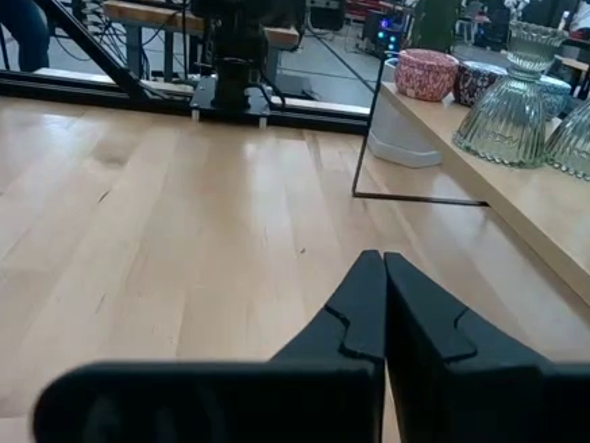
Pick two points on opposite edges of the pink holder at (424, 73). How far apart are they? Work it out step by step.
True span ~ 6.0 cm
Edges: (396, 67), (453, 82)
Span in pixels = sqrt((453 - 396)**2 + (82 - 67)**2) = 59 px
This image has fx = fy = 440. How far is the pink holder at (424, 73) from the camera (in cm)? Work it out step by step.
Distance from the camera = focal length * true span / span in pixels = 440 * 6.0 / 59 = 44.7 cm
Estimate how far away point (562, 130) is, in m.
0.330
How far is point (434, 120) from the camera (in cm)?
38.3
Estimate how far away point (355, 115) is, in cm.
81.6
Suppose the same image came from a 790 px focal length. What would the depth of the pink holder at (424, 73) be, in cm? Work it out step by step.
Distance from the camera = focal length * true span / span in pixels = 790 * 6.0 / 59 = 80.3 cm
